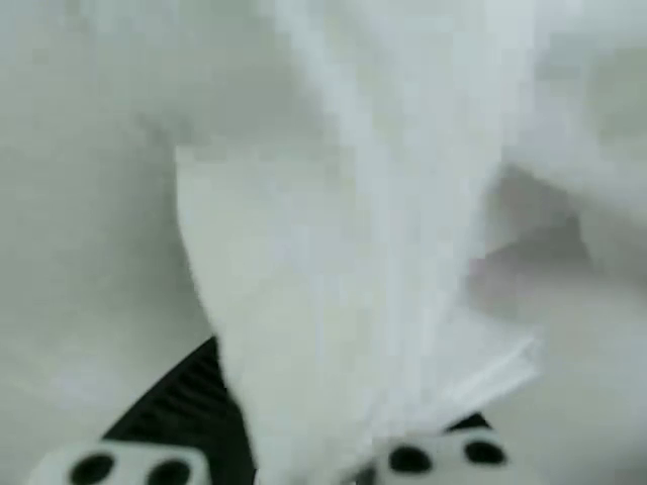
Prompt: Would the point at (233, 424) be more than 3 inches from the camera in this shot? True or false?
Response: true

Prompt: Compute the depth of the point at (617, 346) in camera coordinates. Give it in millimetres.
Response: 137 millimetres

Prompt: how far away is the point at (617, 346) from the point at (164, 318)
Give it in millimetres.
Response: 132 millimetres

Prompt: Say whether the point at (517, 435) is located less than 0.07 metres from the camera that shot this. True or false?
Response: false

